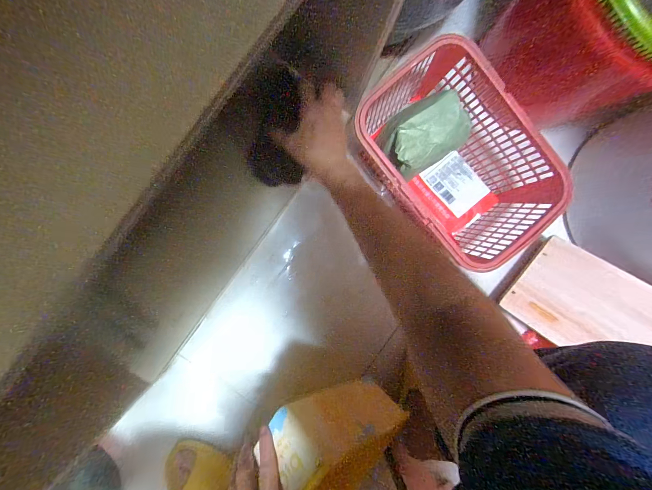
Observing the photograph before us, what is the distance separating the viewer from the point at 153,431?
51.1cm

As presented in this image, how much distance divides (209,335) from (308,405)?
292 millimetres

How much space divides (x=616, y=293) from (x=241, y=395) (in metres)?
0.703

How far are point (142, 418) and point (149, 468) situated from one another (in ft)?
0.513

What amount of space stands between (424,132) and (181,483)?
2.306 ft

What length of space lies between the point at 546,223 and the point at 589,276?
22.5cm

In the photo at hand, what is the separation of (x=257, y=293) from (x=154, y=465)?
1.385ft

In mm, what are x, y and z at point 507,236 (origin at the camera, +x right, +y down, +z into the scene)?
(285, -13, 458)

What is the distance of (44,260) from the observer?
283 millimetres

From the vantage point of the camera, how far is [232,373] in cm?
54.5

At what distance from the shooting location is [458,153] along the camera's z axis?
0.557 meters

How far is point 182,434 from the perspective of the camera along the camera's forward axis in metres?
0.516

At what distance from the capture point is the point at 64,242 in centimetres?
29.9

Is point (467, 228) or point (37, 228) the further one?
point (467, 228)

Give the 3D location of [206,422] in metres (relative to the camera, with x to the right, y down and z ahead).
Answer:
(-0.220, 0.326, 0.524)

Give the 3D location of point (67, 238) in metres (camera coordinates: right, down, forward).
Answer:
(-0.275, -0.007, 0.301)

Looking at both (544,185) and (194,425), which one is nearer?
(544,185)

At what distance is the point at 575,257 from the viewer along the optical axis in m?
0.572

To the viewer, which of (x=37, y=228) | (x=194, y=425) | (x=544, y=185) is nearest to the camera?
(x=37, y=228)

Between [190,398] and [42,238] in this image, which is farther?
[190,398]

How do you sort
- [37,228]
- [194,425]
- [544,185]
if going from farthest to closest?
[194,425] → [544,185] → [37,228]

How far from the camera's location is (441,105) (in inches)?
17.12

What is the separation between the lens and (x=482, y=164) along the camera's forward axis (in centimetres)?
53.9
